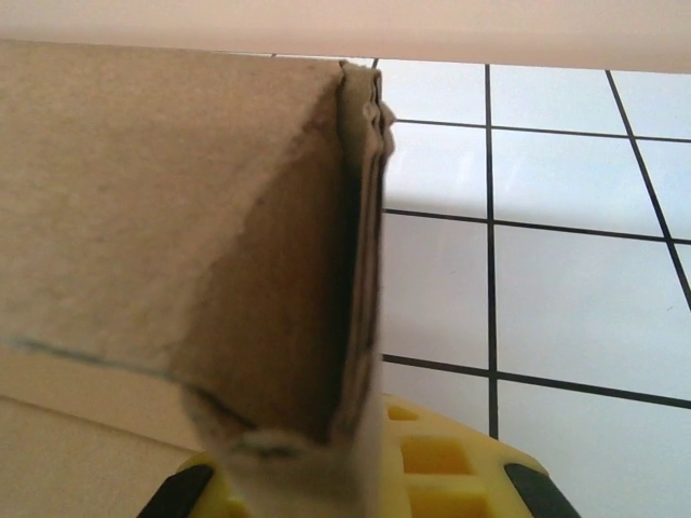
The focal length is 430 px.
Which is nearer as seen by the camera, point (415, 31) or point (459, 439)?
point (459, 439)

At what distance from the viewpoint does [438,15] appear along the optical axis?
14.52 inches

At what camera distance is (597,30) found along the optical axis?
0.354 m

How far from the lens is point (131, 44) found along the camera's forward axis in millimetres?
440

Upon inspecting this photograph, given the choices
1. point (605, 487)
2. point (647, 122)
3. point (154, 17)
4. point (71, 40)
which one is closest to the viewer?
point (605, 487)

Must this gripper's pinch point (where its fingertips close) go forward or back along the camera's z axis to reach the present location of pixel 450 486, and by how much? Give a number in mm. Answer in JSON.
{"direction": "back", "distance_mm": 35}

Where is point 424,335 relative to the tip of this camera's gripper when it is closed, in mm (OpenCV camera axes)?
(38, 1, 120)

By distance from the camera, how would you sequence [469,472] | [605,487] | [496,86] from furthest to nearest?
[496,86] > [605,487] > [469,472]

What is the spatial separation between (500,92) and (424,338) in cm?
24.1

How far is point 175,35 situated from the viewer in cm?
42.4

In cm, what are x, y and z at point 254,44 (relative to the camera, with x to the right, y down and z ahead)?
(-8.9, -21.5, 41.6)

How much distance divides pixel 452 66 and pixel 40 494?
404 mm

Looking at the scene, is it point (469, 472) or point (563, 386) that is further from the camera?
point (563, 386)

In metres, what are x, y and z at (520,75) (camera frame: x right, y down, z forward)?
(0.151, -0.162, 0.363)

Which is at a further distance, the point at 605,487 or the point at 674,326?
the point at 674,326

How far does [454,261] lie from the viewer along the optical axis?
241 mm

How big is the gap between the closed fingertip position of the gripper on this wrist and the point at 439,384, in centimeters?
11.4

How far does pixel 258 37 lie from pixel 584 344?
0.386m

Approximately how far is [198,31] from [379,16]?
181mm

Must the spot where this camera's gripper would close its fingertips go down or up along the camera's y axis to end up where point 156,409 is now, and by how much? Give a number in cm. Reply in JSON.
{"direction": "down", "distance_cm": 2.9}

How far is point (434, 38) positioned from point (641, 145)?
196 millimetres

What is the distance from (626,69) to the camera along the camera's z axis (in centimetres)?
36.6

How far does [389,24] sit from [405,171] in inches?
6.92

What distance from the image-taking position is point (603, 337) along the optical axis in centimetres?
20.7

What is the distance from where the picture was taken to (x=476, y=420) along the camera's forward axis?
18.5cm

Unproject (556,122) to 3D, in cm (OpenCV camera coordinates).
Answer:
(15.9, -10.6, 31.9)

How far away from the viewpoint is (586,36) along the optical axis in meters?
0.358
